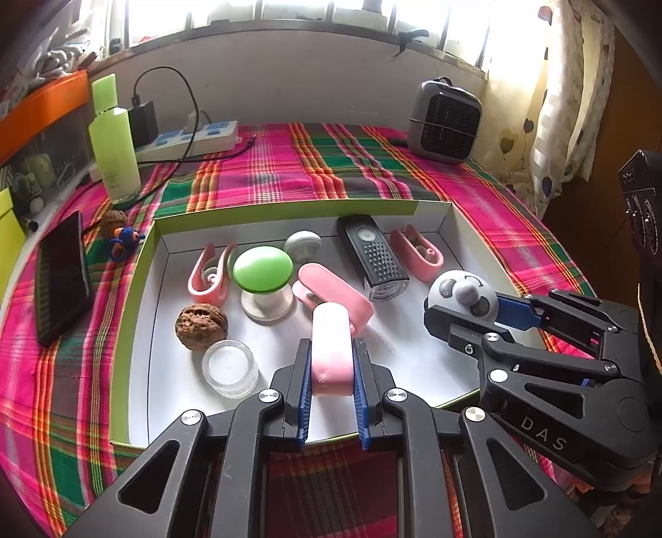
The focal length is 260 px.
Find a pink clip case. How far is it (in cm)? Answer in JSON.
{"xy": [335, 296], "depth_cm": 13.6}
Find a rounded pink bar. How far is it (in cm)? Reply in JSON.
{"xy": [331, 347], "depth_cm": 10.6}
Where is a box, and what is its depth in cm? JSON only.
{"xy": [289, 206], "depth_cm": 17.1}
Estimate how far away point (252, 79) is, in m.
0.365
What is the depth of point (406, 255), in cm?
18.5
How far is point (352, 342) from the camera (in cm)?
11.6
